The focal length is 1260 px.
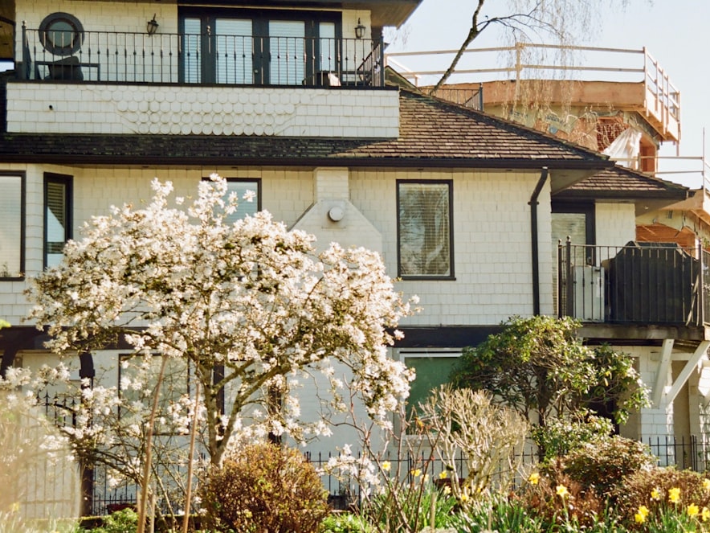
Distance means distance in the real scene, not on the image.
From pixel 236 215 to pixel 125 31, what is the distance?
12.1ft

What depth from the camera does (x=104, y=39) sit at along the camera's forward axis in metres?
20.6

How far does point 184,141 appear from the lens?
1972 centimetres

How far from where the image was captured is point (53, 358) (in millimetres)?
19351

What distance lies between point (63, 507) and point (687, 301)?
979 centimetres

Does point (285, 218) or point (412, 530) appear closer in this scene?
point (412, 530)

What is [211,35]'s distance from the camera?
20622 mm

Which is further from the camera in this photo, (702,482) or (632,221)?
(632,221)

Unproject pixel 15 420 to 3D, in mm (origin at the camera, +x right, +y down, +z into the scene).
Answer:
(-3756, 1698, 14021)

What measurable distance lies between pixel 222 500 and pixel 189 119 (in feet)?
30.1

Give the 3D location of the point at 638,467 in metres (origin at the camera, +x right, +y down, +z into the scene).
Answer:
(2.99, 2.12, 13.28)

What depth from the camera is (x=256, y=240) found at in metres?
13.7

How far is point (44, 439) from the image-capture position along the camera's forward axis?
1351 centimetres

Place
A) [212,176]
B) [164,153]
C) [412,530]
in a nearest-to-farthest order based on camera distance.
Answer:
1. [412,530]
2. [212,176]
3. [164,153]

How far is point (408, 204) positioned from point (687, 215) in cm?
992

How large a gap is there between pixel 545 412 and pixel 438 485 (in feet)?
7.51

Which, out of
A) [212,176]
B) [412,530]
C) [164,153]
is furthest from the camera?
[164,153]

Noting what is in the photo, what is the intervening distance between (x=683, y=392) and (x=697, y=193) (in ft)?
17.8

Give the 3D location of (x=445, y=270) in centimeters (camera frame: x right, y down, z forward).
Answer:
(144, 6, 2009)

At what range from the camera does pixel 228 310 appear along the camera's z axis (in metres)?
13.8

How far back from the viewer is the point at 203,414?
14333 mm

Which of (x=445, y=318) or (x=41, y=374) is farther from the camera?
(x=445, y=318)

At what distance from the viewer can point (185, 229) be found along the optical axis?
13905 millimetres
